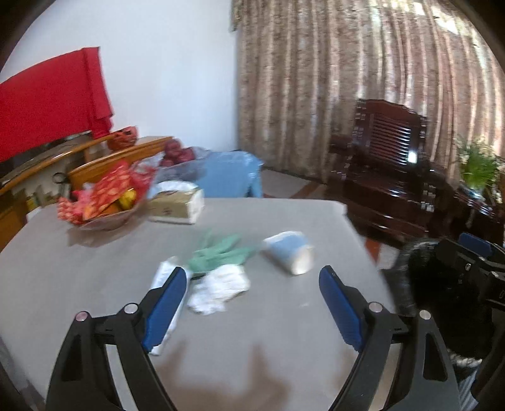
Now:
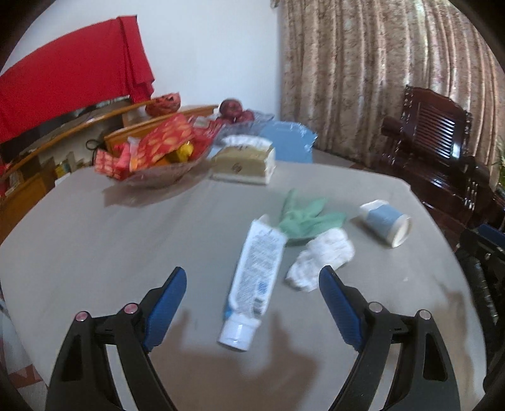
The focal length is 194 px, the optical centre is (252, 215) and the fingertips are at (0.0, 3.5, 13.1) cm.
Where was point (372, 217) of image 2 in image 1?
[274, 249]
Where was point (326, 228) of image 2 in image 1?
[225, 263]
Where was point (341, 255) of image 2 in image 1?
[232, 287]
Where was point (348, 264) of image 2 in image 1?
[245, 293]
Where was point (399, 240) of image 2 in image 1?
[305, 267]
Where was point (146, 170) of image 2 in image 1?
[95, 218]
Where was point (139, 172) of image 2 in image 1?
[91, 220]
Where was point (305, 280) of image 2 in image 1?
[203, 306]
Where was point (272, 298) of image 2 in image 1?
[179, 321]
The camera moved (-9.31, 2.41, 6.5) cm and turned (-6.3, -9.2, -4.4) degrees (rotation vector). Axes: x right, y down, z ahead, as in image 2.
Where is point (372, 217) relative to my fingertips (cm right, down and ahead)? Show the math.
In image 1: (274, 249)
Lens distortion: too large to triangulate
Depth ≈ 24.5 cm
Right of the camera ≈ 17.5 cm
Down from the camera ≈ 0.3 cm
Offset = (right, down, depth) - fingertips = (17.5, 0.3, 24.5) - (0.0, 3.5, 13.1) = (17.5, -3.2, 11.4) cm
Between the fingers? no
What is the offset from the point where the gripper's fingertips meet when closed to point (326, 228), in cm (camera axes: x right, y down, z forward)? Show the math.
In image 1: (225, 263)
Lens distortion: too large to triangulate
Depth ≈ 25.2 cm
Right of the camera ≈ 10.1 cm
Down from the camera ≈ 1.8 cm
Offset = (right, down, depth) - fingertips = (10.1, 1.8, 25.2) - (0.0, 3.5, 13.1) = (10.1, -1.7, 12.1) cm
Between the fingers? no
